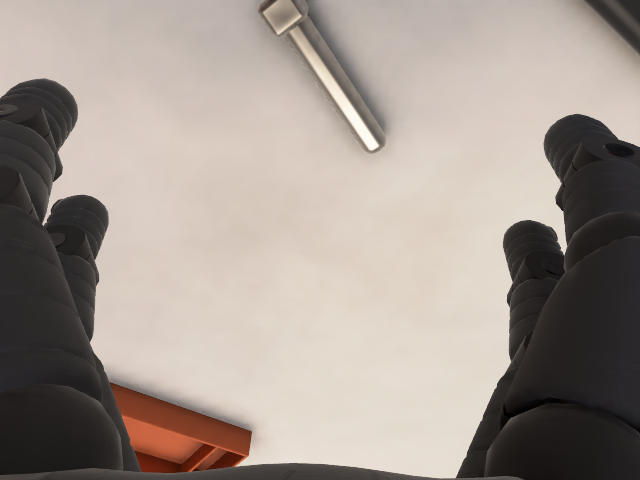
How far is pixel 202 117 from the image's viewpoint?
20.2cm

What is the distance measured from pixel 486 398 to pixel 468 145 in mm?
226

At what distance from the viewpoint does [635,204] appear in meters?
0.082

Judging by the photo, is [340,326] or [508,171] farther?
[340,326]

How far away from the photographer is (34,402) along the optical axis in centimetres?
4.3

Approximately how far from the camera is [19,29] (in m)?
0.179

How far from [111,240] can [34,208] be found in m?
0.179

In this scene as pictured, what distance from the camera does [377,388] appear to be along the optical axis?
0.336 meters

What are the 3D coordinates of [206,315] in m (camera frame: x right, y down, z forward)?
(-0.075, 0.050, 0.286)

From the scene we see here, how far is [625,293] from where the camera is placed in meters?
0.060

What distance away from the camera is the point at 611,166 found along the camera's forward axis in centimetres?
9.4

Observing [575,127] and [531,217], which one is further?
[531,217]

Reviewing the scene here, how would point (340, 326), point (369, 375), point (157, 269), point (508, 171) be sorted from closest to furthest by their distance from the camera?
1. point (508, 171)
2. point (157, 269)
3. point (340, 326)
4. point (369, 375)

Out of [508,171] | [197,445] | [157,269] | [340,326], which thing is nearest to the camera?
[508,171]

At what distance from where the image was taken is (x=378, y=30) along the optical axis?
17.9 cm

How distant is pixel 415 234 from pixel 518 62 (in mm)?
98

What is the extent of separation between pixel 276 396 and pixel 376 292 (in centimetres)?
13.5

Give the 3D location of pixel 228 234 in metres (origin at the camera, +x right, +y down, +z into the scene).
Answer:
(-0.052, -0.003, 0.244)

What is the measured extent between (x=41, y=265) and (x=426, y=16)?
16.9 cm

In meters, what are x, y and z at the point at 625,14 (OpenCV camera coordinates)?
(0.115, -0.085, 0.164)

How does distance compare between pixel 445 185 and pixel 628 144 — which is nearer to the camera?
pixel 628 144

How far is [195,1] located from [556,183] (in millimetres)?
191

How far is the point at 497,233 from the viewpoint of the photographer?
0.243m
